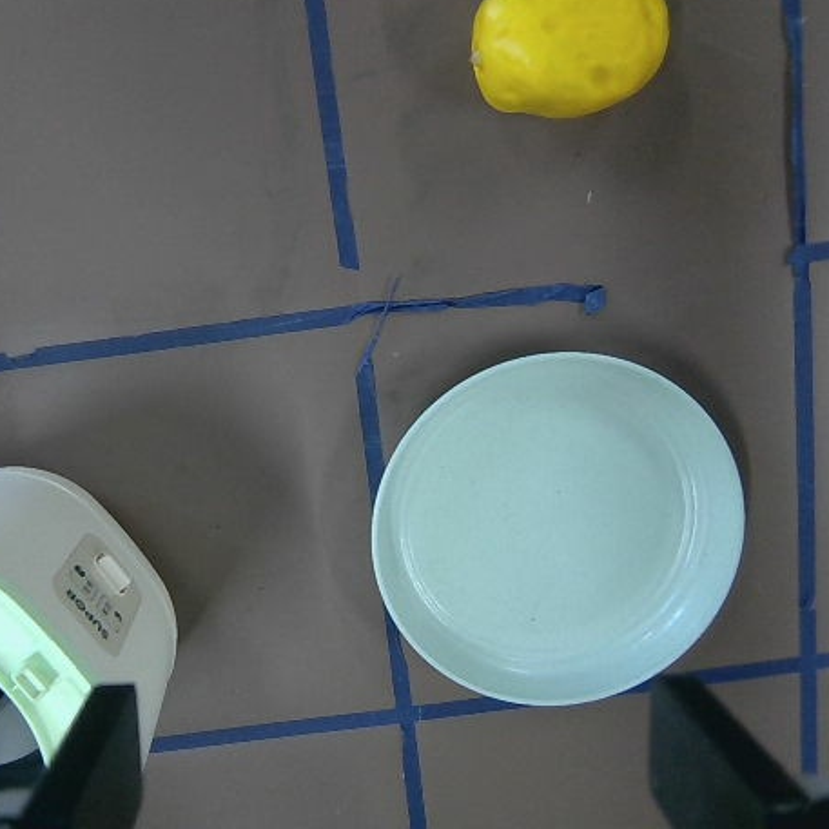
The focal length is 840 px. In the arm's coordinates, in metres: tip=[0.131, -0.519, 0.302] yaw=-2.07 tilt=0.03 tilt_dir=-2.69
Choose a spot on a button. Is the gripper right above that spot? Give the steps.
Button: pixel (111, 570)
Spot straight below the gripper: (338, 432)
Error right in the picture ≈ -0.107 m
Error up in the picture ≈ -0.049 m
Picture right, in the arm's axes = (cos(yaw), sin(yaw)) = (cos(-2.07), sin(-2.07)) = (-0.479, -0.878)
Picture up, in the arm's axes = (-sin(yaw), cos(yaw)) = (0.878, -0.479)
Move = error right × picture right + error up × picture up = -0.107 × (-0.479, -0.878) + (-0.049) × (0.878, -0.479) = (0.008, 0.117) m
New position = tip + move = (0.131, -0.519) + (0.008, 0.117) = (0.139, -0.402) m
Distance to move = √(0.008² + 0.117²) = 0.117 m
Lined up (within 0.02 m)? 0.117 ≥ 0.02, so no
